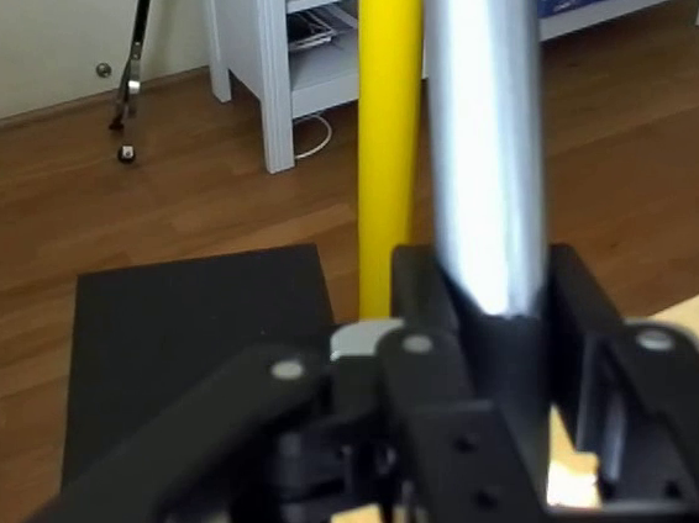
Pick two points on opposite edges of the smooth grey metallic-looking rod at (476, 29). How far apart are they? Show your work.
True size ≈ 1.8 cm
Endpoints: (424, 32), (537, 27)
Size in pixels = √((537 − 424)² + (32 − 27)²) = 113 px
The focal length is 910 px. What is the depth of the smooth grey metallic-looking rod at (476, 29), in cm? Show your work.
Depth = focal length × true size / size in pixels = 910 × 1.8 / 113 = 14.5 cm
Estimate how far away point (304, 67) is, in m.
1.717
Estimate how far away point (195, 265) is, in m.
1.525
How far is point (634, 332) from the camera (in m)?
0.131
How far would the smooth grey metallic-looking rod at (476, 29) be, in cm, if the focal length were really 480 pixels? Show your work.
Depth = focal length × true size / size in pixels = 480 × 1.8 / 113 = 7.6 cm
